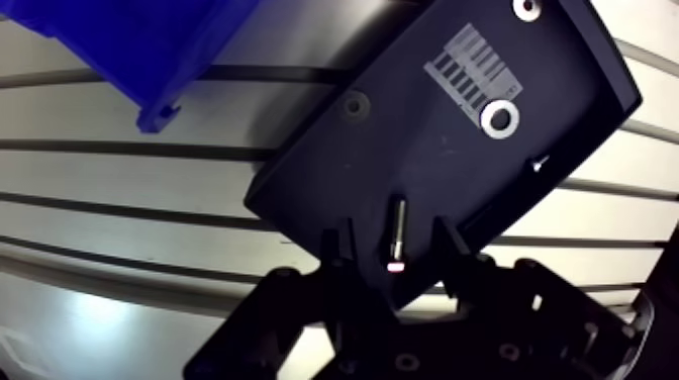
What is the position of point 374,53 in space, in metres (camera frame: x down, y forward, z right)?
(-0.069, 0.180, 0.024)

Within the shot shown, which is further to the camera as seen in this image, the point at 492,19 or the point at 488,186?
the point at 488,186

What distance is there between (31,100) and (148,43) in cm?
11.1

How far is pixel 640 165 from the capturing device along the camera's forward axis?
0.22 m

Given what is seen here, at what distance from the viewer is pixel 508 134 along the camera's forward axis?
20.5cm

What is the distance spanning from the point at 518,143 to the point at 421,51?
0.08 m

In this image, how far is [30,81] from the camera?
0.21 metres

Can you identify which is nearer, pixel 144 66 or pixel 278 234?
pixel 144 66

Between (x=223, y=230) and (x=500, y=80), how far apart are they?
0.20 m

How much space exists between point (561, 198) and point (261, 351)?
9.13 inches

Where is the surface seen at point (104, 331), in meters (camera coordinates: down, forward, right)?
(0.130, 0.305, -0.207)

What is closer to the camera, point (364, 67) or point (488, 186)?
point (364, 67)

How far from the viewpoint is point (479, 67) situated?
0.19 metres

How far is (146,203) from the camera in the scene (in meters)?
0.25

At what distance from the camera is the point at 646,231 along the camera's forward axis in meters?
0.25

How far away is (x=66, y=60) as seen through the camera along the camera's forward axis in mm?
196

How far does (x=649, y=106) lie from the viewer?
19.5cm

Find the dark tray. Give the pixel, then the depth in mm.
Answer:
[424,131], 210 mm
